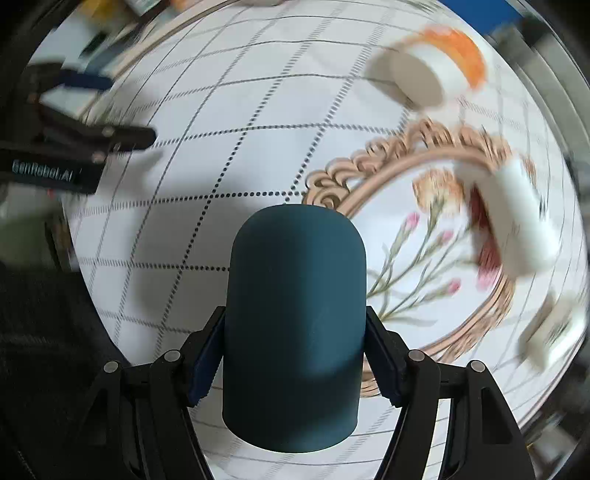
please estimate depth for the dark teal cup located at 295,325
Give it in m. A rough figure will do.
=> Looks like 0.08 m.
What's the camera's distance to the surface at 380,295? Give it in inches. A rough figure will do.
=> Around 7 in.
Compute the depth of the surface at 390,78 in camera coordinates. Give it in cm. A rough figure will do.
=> About 16 cm.
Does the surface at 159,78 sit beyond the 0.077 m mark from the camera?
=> Yes
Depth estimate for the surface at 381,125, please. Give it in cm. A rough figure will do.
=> Depth: 16 cm.
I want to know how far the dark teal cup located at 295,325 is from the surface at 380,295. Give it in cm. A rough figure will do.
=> Roughly 11 cm in a straight line.
